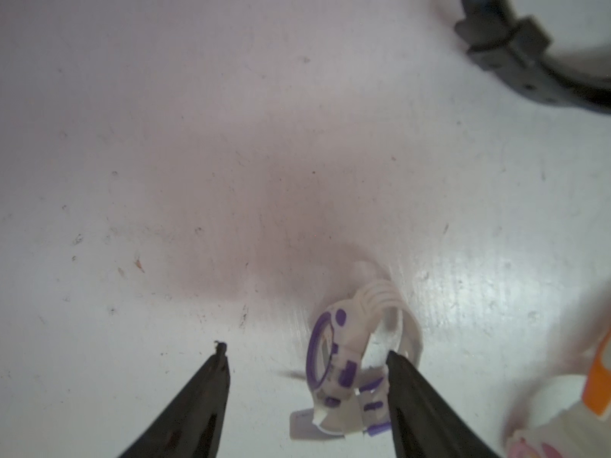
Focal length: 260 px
Looking down the gripper's axis, the fingertips are behind the black watch located at (508, 42) by 1.3 cm.
Along its own axes, the gripper should go toward the black watch located at (508, 42) by 5.0 cm right and 9.7 cm up.
To center on the white-and-purple watch located at (348, 390), the arm must translate right.
